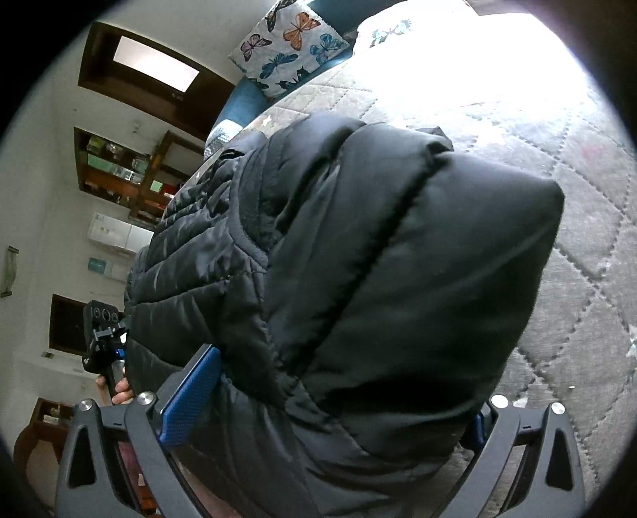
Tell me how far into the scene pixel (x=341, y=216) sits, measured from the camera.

Approximately 0.083 metres.

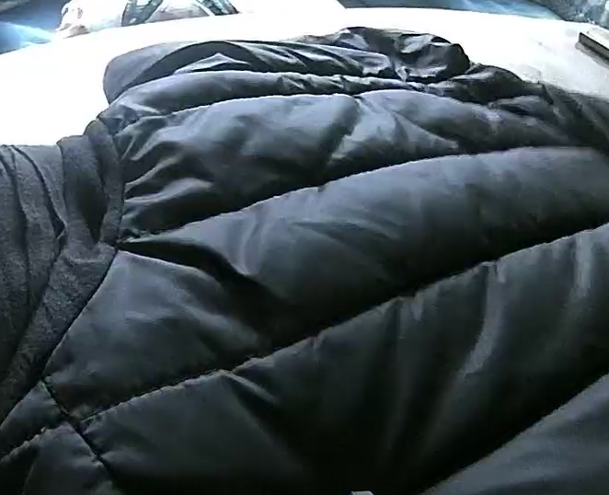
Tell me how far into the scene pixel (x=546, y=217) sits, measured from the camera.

Approximately 0.163 metres.

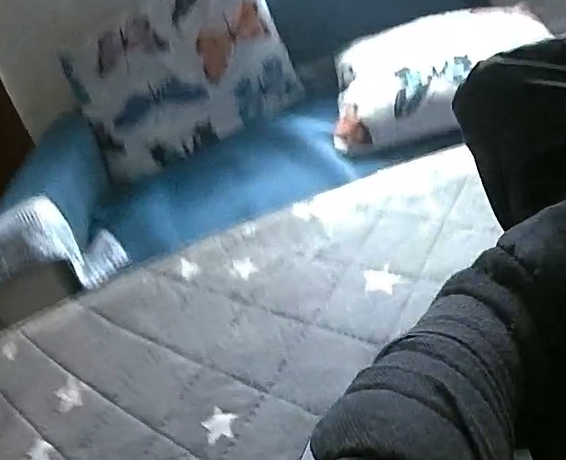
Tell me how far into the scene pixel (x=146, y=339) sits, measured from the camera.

Approximately 0.398 metres.

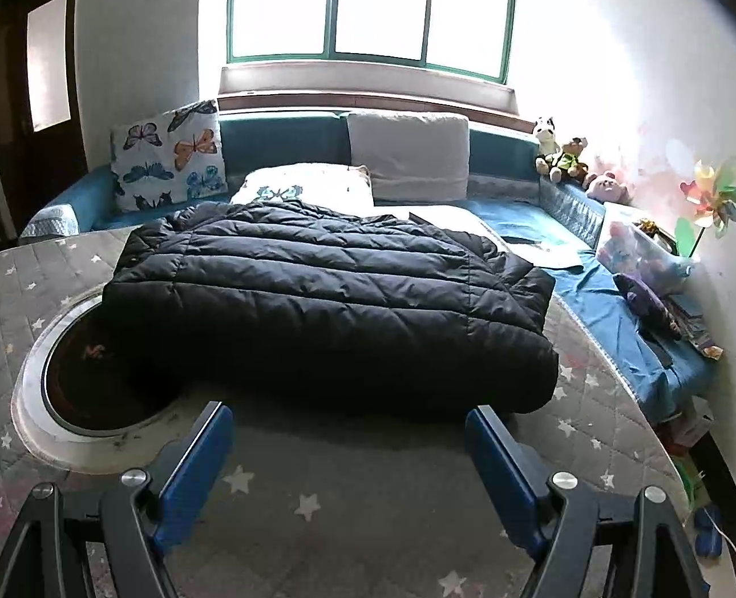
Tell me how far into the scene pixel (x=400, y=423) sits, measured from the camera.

Approximately 0.289 metres.

